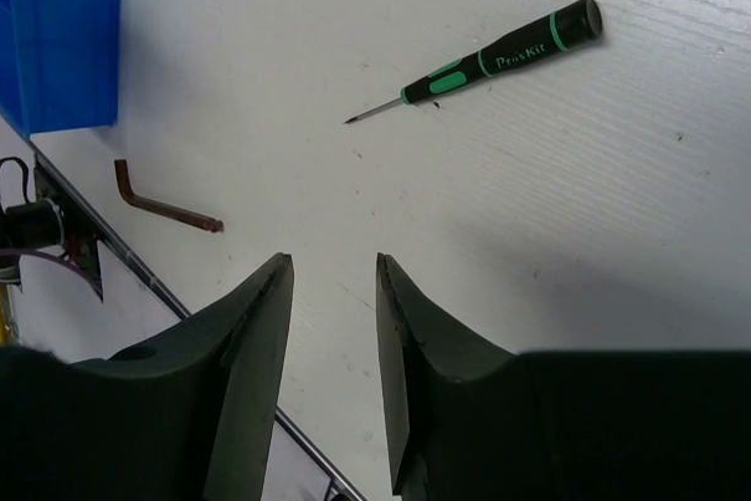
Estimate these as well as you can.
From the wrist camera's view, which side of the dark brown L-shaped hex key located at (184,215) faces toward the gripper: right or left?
right
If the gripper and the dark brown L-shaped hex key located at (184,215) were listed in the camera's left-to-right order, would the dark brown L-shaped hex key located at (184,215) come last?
no
